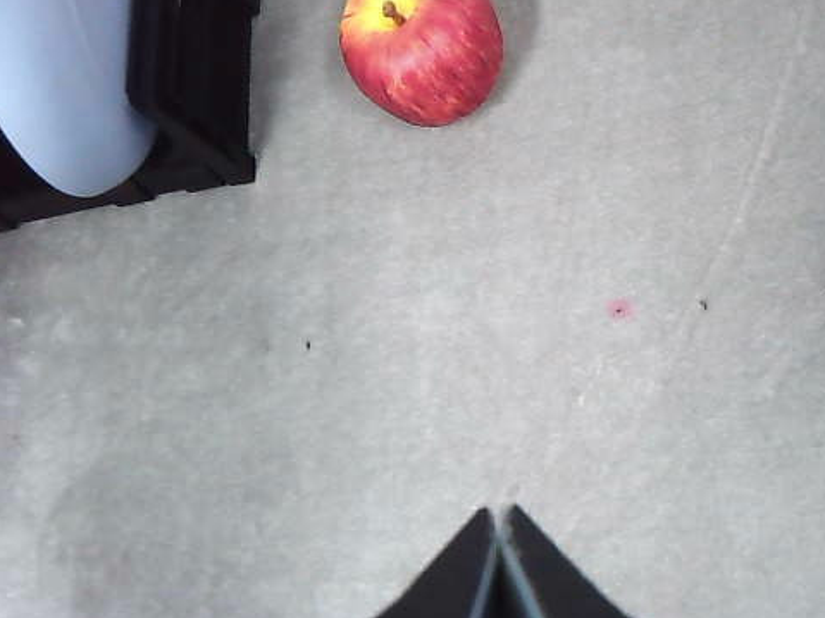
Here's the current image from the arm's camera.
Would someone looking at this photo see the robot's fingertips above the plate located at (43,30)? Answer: no
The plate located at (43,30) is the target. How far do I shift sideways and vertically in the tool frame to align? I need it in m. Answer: 0.177 m left, then 0.089 m up
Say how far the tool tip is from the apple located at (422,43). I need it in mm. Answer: 278 mm
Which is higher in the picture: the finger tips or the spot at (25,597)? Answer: the finger tips
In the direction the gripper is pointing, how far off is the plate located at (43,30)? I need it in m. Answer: 0.214 m
